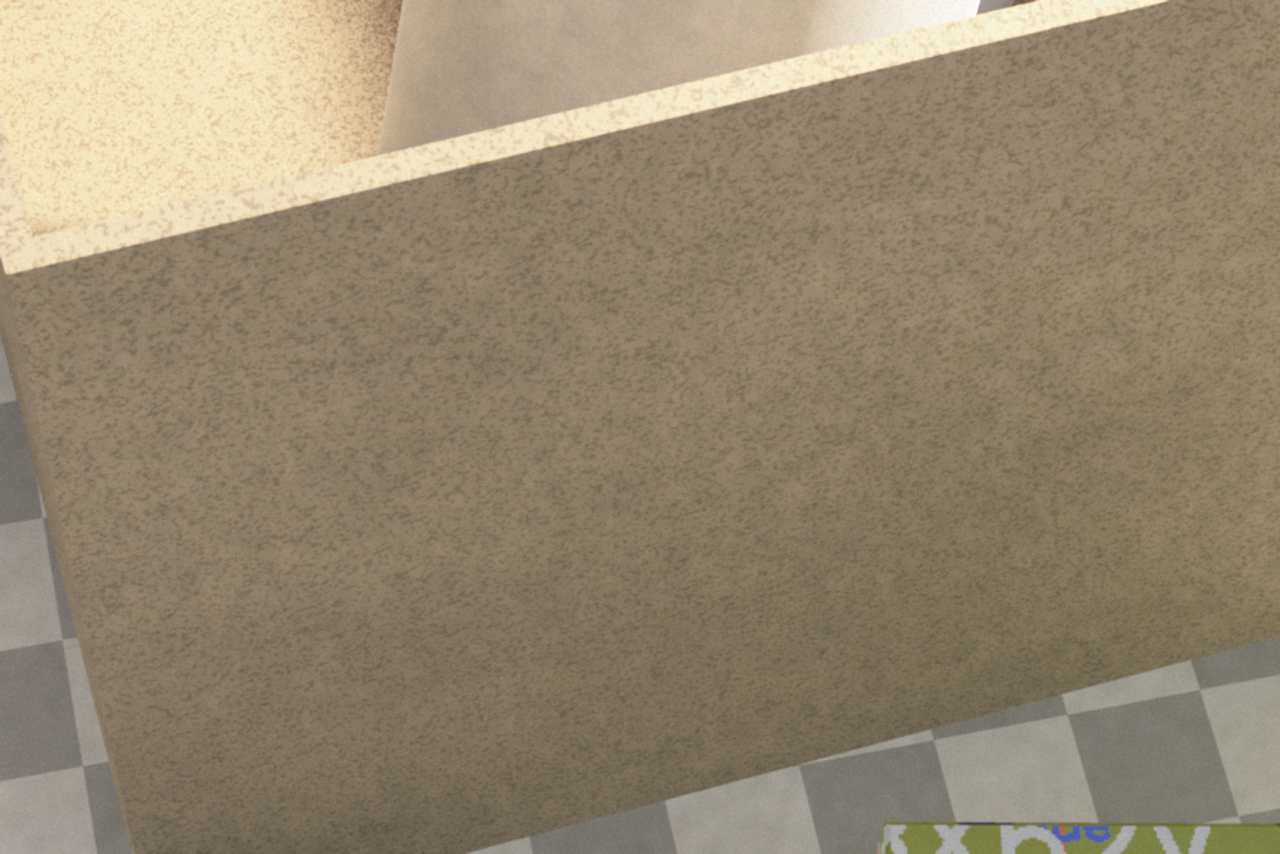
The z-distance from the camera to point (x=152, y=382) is 45.9 centimeters.
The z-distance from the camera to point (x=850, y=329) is 50.2 centimeters.
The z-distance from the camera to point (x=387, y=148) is 60.4 centimeters.
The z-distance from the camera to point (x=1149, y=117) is 47.4 centimeters.
